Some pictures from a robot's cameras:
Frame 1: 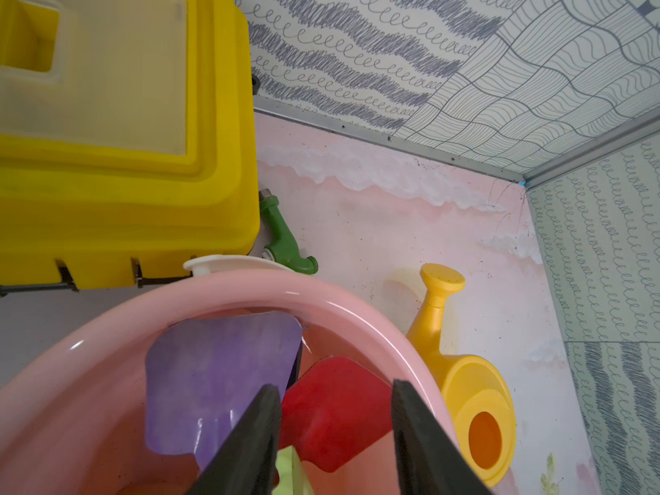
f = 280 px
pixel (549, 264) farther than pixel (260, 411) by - 0.533 m
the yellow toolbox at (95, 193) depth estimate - 0.113 m
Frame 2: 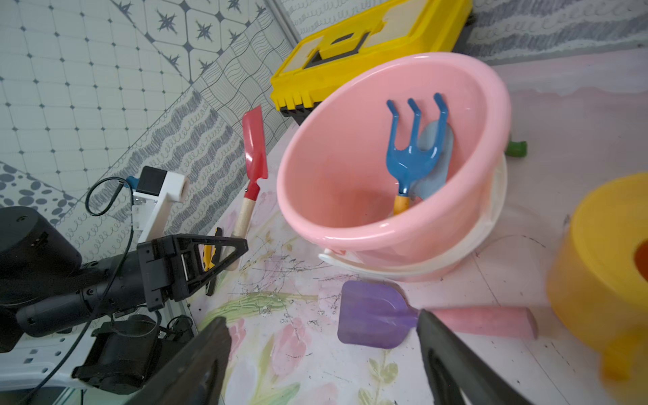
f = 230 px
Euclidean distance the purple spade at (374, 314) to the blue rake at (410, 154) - 0.196 m
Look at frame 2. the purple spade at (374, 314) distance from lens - 0.296 m
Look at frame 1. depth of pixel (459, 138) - 0.497 m
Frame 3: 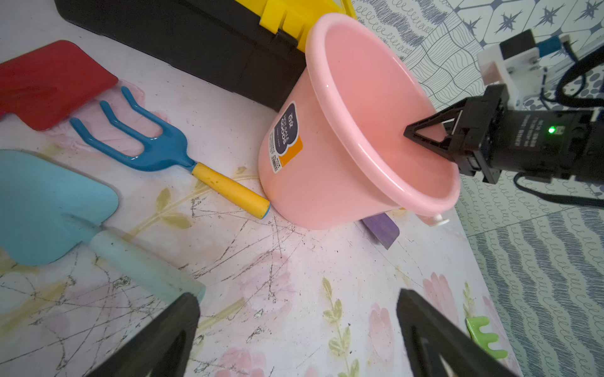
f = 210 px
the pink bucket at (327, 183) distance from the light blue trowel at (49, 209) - 0.243 m
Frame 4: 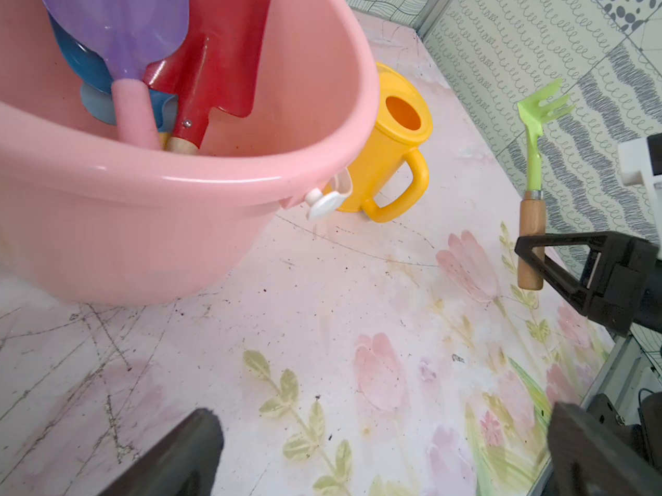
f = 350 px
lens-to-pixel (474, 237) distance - 0.486 m
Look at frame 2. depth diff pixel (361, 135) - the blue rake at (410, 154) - 0.044 m
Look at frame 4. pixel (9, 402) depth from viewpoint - 0.224 m
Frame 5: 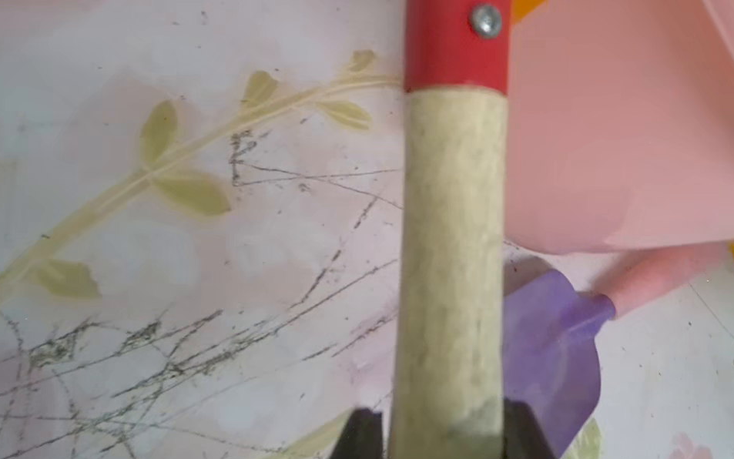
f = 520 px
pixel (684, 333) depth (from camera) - 0.332 m
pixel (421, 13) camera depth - 0.079 m
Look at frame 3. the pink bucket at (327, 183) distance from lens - 0.203 m
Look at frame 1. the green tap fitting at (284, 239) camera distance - 0.311 m
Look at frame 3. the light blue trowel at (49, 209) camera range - 0.181 m
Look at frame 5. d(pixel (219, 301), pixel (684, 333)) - 0.292 m
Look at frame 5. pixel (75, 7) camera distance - 0.214 m
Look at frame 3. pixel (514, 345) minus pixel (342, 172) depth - 0.369 m
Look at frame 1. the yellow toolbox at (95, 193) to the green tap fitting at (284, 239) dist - 0.203 m
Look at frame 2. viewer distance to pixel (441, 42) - 0.281 m
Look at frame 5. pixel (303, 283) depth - 0.235 m
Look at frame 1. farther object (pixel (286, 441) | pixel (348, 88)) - pixel (348, 88)
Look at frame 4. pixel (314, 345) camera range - 0.310 m
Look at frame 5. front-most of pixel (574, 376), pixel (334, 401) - pixel (334, 401)
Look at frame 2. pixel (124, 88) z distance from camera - 0.507 m
